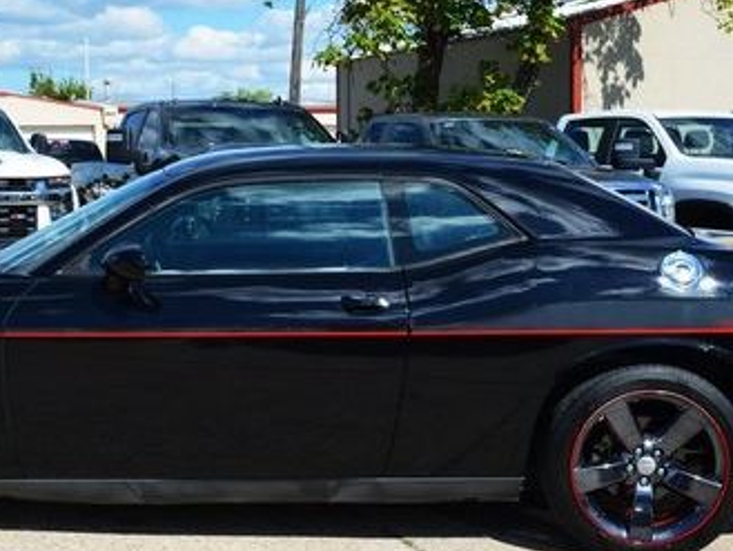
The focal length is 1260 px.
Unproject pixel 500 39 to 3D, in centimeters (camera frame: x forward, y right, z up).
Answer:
(2462, 255, 453)

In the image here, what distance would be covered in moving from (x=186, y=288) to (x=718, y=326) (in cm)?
199

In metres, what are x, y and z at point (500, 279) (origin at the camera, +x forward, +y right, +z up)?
(4.80, 0.50, -0.02)

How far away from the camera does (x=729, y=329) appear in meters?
4.82

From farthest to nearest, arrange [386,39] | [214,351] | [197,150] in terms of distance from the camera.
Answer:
[386,39]
[197,150]
[214,351]

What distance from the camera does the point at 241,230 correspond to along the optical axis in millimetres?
4824

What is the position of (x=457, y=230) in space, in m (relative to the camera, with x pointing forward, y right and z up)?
(4.88, 0.35, 0.17)

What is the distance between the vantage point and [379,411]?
4.67m

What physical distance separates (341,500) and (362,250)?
3.12ft

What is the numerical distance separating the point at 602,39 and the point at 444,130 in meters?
11.6

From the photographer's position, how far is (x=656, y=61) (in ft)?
77.7

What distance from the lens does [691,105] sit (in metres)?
23.9

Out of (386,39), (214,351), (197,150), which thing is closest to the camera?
(214,351)

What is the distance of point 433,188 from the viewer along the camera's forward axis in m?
4.92

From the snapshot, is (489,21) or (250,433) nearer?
(250,433)

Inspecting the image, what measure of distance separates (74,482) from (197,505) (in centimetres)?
76

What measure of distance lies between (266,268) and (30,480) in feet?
3.94

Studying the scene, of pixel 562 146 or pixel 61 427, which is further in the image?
pixel 562 146

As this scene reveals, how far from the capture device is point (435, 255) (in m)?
4.84

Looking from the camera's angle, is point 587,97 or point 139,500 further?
point 587,97

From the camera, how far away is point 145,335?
4.60 metres

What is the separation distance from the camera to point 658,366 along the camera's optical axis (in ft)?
15.9

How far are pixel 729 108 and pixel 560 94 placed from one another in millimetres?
3287
